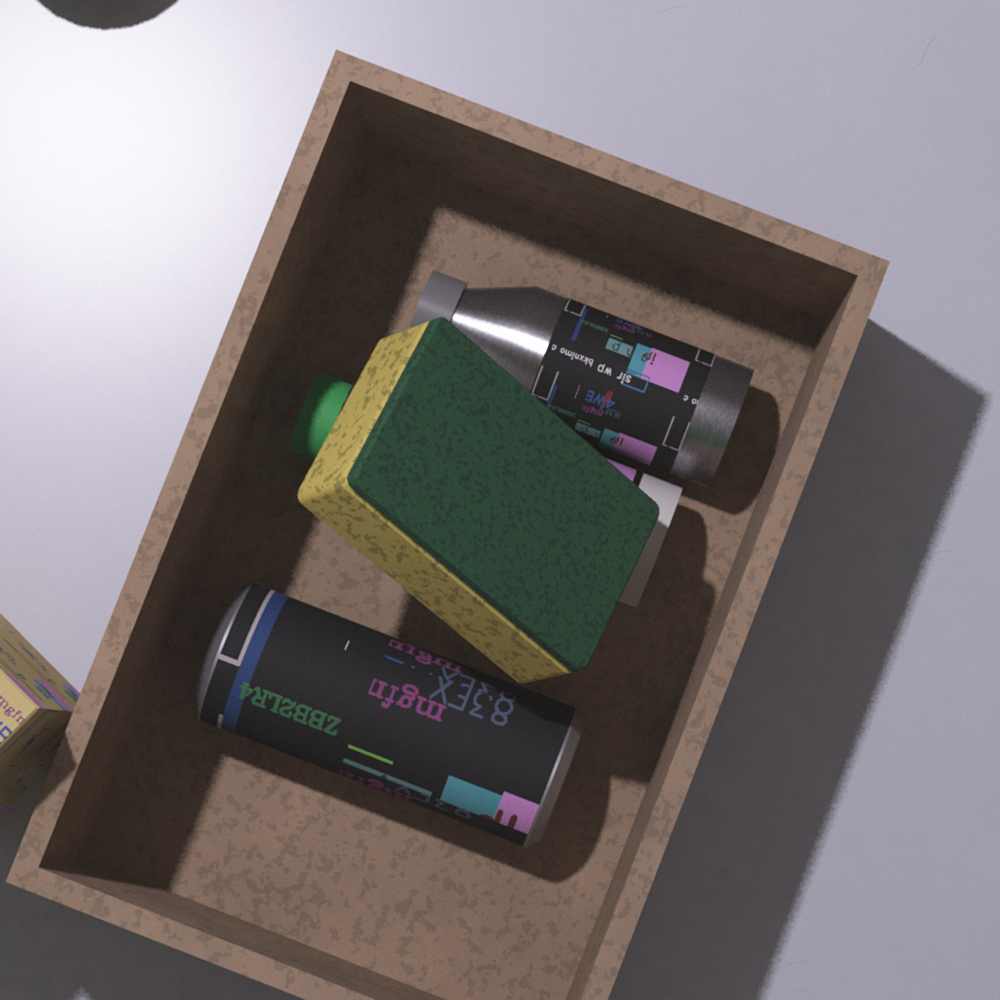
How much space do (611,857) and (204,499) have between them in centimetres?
20.1

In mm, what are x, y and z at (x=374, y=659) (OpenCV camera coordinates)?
(-44, 56, 1196)

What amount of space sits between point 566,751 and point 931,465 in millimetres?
180

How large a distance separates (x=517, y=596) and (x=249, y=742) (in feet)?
0.52

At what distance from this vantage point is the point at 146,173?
1261 mm

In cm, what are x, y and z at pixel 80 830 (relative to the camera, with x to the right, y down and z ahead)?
(-14.9, 11.7, 119.9)

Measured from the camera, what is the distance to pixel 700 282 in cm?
125.4

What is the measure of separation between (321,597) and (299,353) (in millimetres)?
91

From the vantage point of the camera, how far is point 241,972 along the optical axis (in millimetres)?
1119

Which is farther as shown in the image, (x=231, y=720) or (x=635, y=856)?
(x=231, y=720)

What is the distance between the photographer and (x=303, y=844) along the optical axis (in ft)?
4.06

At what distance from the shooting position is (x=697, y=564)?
4.088 feet

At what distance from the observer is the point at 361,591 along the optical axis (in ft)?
4.09

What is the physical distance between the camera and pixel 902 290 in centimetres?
125.7

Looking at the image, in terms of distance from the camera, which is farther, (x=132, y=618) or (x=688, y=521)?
(x=688, y=521)

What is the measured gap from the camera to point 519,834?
1199 mm

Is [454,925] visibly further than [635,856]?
Yes
